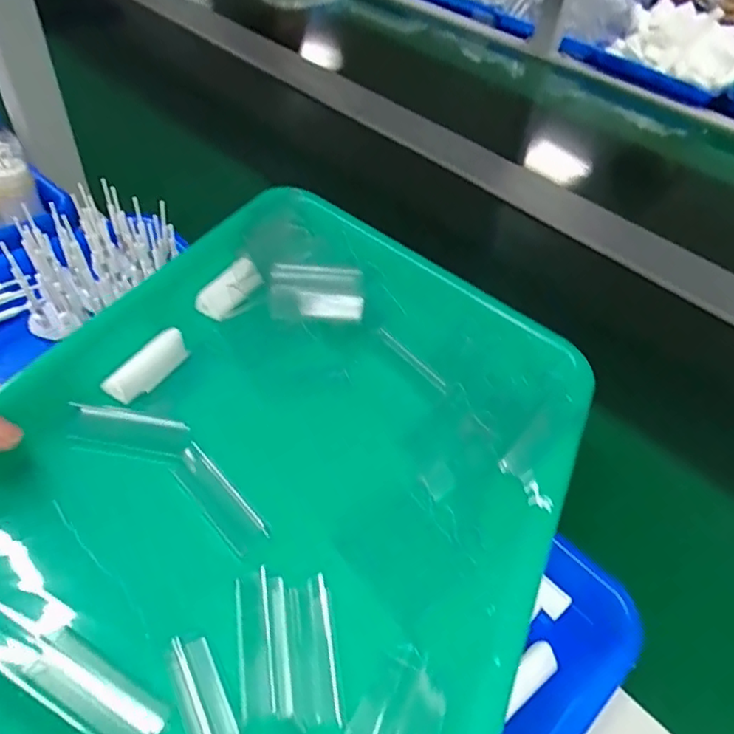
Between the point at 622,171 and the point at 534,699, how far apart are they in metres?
1.64

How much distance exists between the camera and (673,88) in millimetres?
1002

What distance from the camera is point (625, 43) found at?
1035 mm

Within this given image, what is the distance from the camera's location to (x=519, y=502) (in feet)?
0.97

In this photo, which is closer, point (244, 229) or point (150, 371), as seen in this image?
point (150, 371)

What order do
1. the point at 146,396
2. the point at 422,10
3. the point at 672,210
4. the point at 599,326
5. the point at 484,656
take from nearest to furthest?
1. the point at 484,656
2. the point at 146,396
3. the point at 599,326
4. the point at 422,10
5. the point at 672,210

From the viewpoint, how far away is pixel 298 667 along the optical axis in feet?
0.76

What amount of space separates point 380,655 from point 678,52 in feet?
3.76

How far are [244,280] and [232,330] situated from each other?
0.112ft

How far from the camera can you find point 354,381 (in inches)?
12.99

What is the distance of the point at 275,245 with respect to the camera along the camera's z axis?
1.166 feet

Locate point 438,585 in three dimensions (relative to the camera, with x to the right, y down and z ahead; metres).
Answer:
(0.033, 0.100, 0.263)

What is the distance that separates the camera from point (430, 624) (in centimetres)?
25.0

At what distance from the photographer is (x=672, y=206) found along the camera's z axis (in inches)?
60.49

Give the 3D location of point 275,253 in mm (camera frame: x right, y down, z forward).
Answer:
(-56, -70, 354)

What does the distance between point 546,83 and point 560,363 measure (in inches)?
41.53

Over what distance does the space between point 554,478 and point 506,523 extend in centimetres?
4.0

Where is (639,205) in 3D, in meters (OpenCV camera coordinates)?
(0.770, -0.456, 1.629)

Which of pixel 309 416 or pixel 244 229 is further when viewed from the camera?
pixel 244 229

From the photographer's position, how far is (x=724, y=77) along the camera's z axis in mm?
970

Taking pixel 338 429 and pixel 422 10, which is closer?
pixel 338 429

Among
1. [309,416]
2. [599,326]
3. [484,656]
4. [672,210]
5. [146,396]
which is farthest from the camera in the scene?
[672,210]

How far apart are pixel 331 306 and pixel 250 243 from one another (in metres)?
0.06
